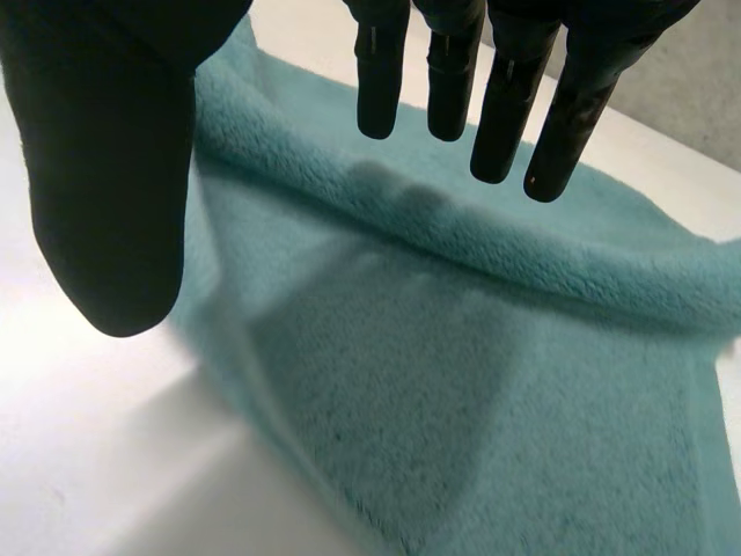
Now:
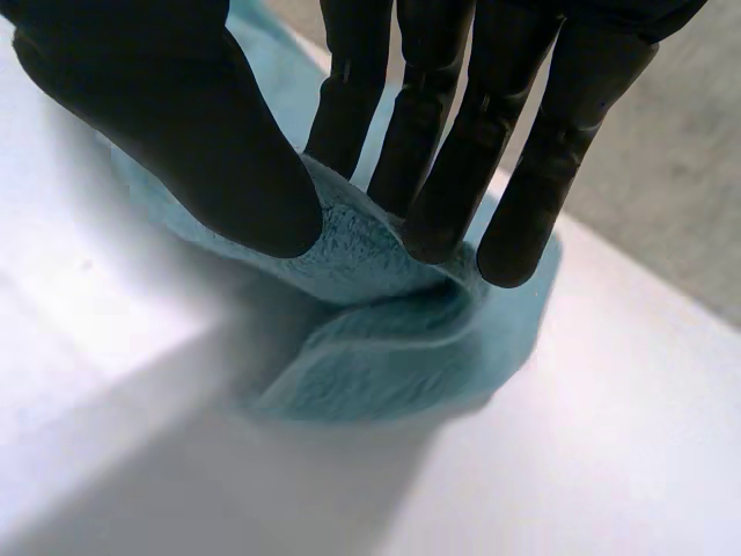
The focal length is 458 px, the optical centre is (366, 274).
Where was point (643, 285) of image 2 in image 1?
[738, 189]
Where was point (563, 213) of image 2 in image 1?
[655, 134]
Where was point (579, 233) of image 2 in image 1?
[673, 150]
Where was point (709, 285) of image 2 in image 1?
out of view
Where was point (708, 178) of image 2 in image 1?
out of view
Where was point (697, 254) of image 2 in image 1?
out of view
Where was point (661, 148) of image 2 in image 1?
out of view
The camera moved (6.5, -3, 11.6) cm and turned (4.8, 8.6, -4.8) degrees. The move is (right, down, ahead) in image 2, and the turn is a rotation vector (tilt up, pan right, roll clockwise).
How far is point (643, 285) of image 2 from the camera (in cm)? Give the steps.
Same point in image 1: (738, 189)
Lens distortion: small
Corrected for the turn = (738, 189) rotated by (-4.8, -8.6, 4.8) degrees = (637, 260)
Parallax in y = 260 - 285 = -25 px
Pixels from centre = 260 - 274 = -14 px
Depth = (focal length * move down - pixels from centre * move ahead) / parallax = (458 * (-3) - (-14) * 11.6) / (-25) = (-1374 - (-162.4)) / (-25) = -1211.6 / (-25) = 48.5 cm
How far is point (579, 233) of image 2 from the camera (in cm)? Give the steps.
Same point in image 1: (673, 150)
Lens distortion: small
Corrected for the turn = (673, 150) rotated by (-4.8, -8.6, 4.8) degrees = (585, 219)
Parallax in y = 219 - 233 = -14 px
Pixels from centre = 219 - 274 = -55 px
Depth = (focal length * move down - pixels from centre * move ahead) / parallax = (458 * (-3) - (-55) * 11.6) / (-14) = (-1374 - (-638)) / (-14) = -736 / (-14) = 52.6 cm
